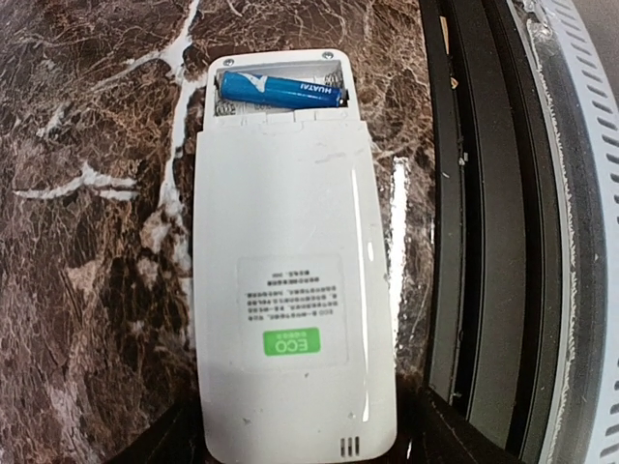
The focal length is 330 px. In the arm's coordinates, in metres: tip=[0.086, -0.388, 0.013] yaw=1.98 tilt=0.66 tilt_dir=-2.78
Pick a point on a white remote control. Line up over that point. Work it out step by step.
White remote control: pixel (290, 290)
Going straight down, the gripper lands at: (309, 408)
Offset right in the picture ~ -0.005 m
Offset up in the picture ~ 0.036 m
Picture right, in the arm's axes = (cos(yaw), sin(yaw)) = (cos(1.98), sin(1.98)) = (-0.398, 0.917)
Picture up, in the arm's axes = (-sin(yaw), cos(yaw)) = (-0.917, -0.398)
Move = offset right * picture right + offset up * picture up = -0.005 * (-0.398, 0.917) + 0.036 * (-0.917, -0.398) = (-0.031, -0.019) m
Goal = tip + move = (0.086, -0.388) + (-0.031, -0.019) = (0.055, -0.407) m
Length of the move = sqrt((-0.031)**2 + (-0.019)**2) = 0.036 m
Already lined up (within 0.02 m)? 0.036 >= 0.02, so no
